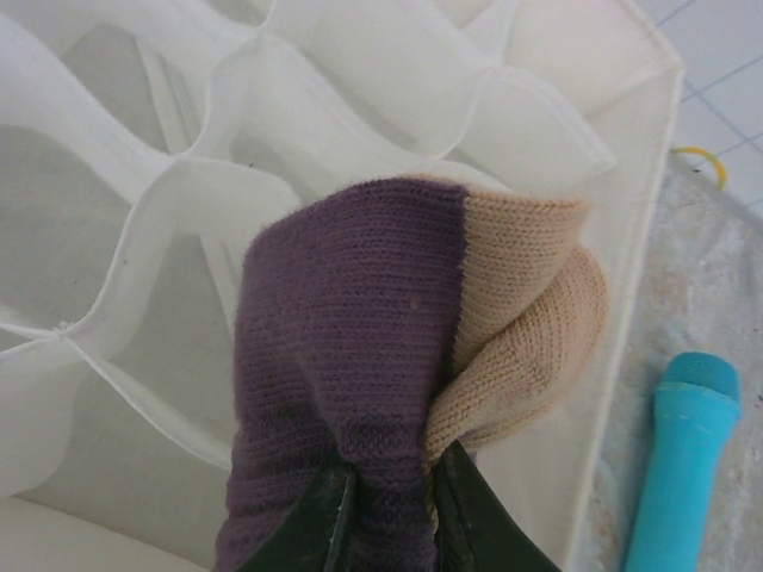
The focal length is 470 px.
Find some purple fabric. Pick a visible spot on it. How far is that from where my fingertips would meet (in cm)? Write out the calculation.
Where the fingertips would meet: at (396, 457), depth ≈ 9.5 cm
Purple fabric: at (351, 306), depth ≈ 7.8 cm
Forward = object depth - fingertip depth = 7.8 - 9.5 = -1.7 cm
Right of the fingertips ≈ -0.8 cm
Down from the fingertips ≈ -3.1 cm
Straight-line distance = √(forward² + right² + down²) = √((-1.7)² + (-0.8)² + (-3.1)²) = 3.6 cm
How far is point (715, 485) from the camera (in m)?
0.336
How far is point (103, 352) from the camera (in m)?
0.193
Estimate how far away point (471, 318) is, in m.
0.083
